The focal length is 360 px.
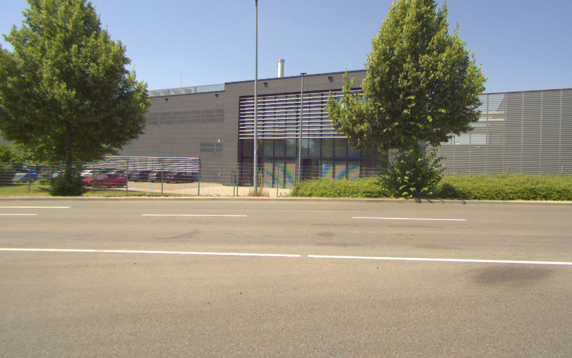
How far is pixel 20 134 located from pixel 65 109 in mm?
4386

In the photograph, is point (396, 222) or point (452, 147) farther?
point (452, 147)

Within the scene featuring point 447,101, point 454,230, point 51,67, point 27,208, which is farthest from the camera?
point 51,67

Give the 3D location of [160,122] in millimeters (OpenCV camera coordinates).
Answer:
(-17986, -7831, 50632)

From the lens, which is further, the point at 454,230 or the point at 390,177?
the point at 390,177

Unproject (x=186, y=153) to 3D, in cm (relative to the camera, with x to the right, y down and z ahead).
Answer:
(-1371, -342, 4875)

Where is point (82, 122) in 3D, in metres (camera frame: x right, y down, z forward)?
(-9.34, -2.50, 16.13)

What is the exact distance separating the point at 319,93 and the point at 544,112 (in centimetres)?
1987

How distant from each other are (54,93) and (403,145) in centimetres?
1531

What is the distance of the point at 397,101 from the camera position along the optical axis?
1400cm

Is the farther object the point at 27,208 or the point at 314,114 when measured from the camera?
the point at 314,114

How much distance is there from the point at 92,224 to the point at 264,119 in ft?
107

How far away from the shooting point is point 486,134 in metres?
31.5

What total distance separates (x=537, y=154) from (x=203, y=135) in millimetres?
36380

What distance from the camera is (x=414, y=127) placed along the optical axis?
1431 cm

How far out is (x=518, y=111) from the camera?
3042cm

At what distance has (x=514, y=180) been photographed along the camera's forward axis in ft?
58.2

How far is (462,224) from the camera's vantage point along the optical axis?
344 inches

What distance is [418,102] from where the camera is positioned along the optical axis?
47.7ft

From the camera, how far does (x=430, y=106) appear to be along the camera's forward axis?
47.1 feet

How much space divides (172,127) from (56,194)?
122 ft

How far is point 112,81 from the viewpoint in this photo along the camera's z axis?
52.2ft

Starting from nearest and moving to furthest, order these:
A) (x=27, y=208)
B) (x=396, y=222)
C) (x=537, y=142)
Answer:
(x=396, y=222)
(x=27, y=208)
(x=537, y=142)
